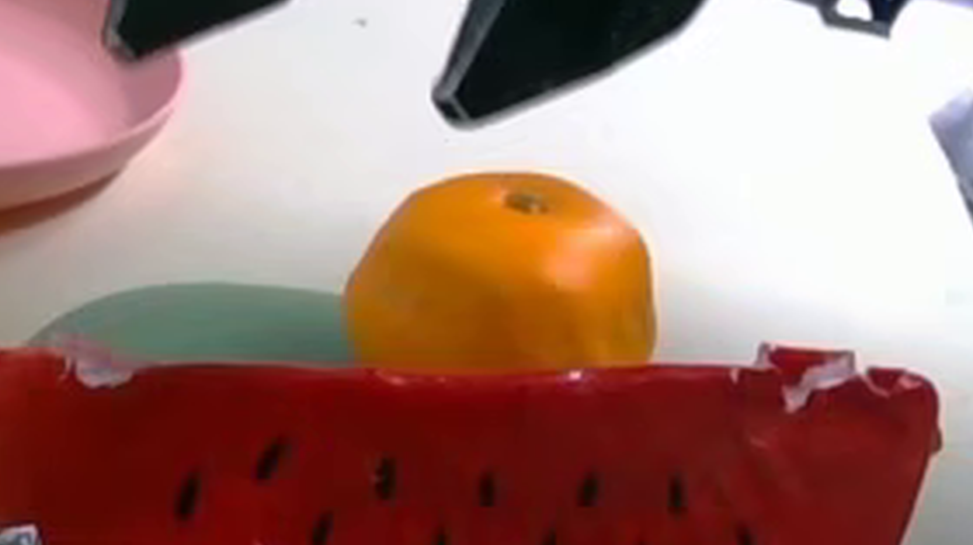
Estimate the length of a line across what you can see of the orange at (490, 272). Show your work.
Actual size ≈ 6.8 cm
Edges: (356, 272), (648, 272)
Size in the image = 648 - 356 = 292 px
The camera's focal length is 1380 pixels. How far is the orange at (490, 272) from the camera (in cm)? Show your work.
Depth = focal length × actual size / size in the image = 1380 × 6.8 / 292 = 32.1 cm
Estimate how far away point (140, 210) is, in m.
0.410
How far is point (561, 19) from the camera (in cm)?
13.8
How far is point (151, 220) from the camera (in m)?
0.405
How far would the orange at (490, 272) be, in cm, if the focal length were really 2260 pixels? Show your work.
Depth = focal length × actual size / size in the image = 2260 × 6.8 / 292 = 52.6 cm
